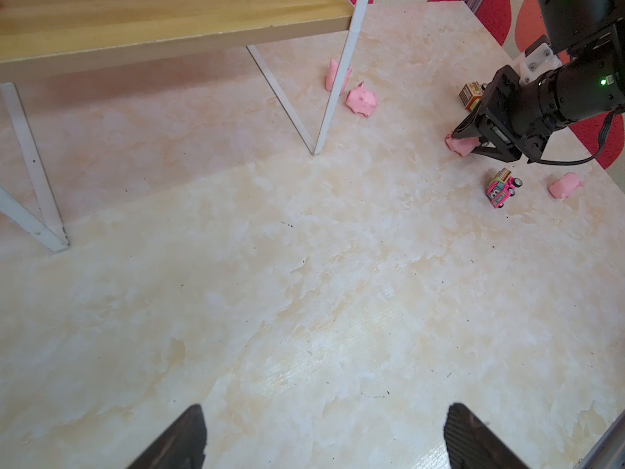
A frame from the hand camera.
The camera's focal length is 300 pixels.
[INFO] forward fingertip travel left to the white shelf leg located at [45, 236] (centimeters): 16.8
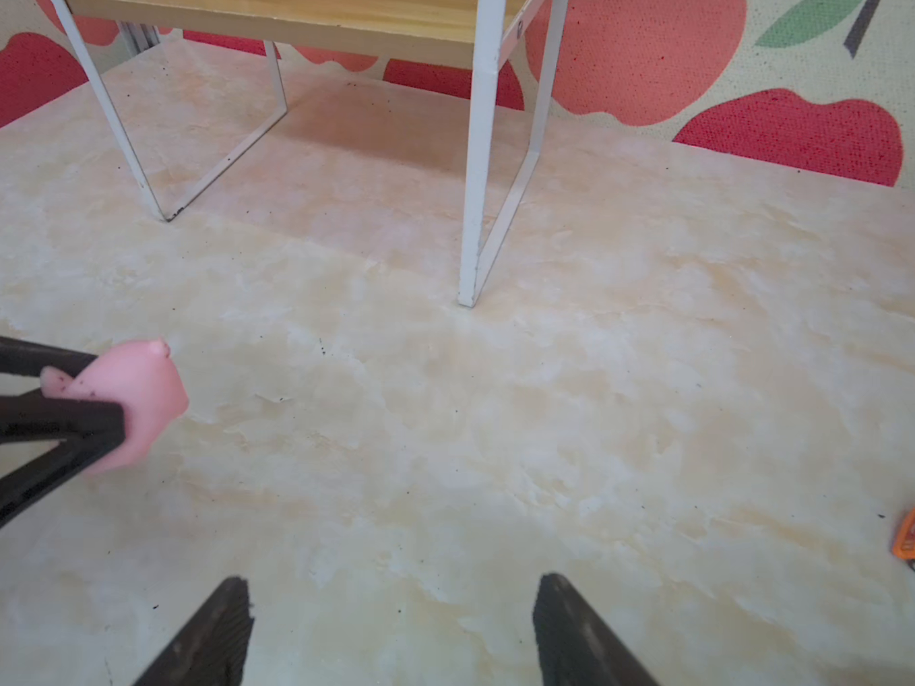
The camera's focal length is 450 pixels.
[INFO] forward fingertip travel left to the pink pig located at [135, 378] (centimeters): 6.8
